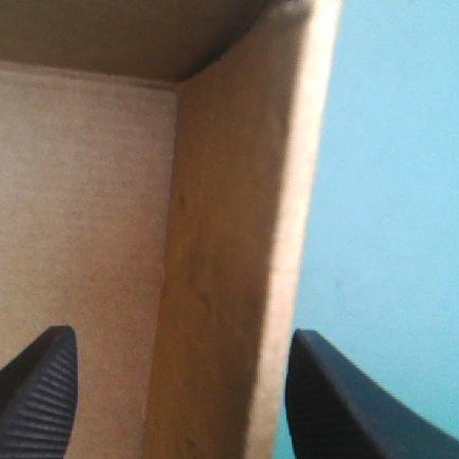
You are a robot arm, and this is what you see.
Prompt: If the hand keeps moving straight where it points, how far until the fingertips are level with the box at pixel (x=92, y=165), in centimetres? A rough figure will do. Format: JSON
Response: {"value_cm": 6}

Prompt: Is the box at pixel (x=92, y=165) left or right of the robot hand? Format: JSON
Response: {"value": "left"}

